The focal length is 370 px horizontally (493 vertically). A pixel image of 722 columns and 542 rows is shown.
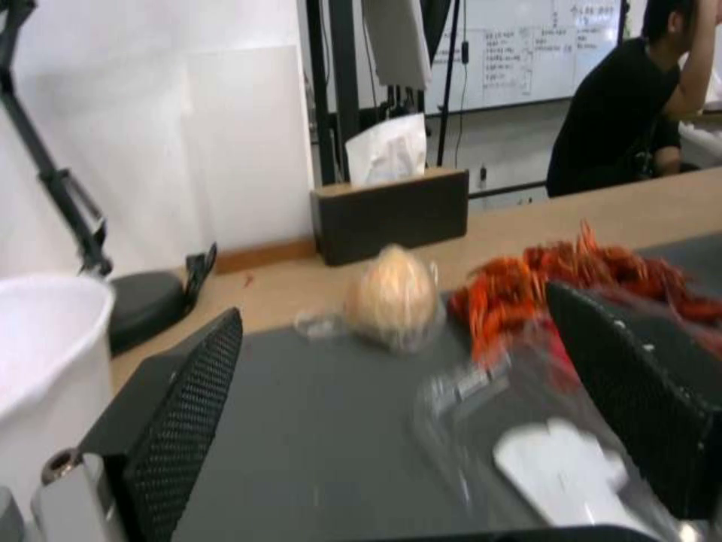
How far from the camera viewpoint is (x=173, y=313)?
0.432 metres

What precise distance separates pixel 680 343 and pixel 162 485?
114 millimetres

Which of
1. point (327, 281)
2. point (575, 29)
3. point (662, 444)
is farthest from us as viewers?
point (575, 29)

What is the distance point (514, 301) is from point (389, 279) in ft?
0.380

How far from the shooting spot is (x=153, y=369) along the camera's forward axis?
0.087m

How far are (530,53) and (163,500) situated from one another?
2.942 metres

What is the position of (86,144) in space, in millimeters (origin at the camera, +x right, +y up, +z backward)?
(-389, 139, -516)

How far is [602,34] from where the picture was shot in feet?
8.352

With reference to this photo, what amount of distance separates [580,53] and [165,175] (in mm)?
2929

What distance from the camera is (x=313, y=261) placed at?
554 mm

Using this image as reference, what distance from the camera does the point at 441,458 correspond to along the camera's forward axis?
232 millimetres

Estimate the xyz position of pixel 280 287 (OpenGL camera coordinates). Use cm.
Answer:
(-10.6, -1.3, -48.8)

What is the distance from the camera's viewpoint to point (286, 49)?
0.517 meters

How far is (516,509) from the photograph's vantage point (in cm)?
19.7

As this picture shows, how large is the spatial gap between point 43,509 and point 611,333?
11.9 cm

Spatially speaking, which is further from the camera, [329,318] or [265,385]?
[329,318]

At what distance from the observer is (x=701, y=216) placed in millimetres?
524

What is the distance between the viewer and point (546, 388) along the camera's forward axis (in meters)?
0.257

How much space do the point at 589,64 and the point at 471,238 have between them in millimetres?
2731

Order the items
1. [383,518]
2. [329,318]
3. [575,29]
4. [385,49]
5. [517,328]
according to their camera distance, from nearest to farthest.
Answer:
[383,518] < [517,328] < [329,318] < [385,49] < [575,29]

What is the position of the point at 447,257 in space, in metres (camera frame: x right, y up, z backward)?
(0.122, 0.018, -0.512)

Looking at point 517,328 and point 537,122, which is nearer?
point 517,328

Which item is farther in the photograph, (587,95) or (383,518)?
(587,95)
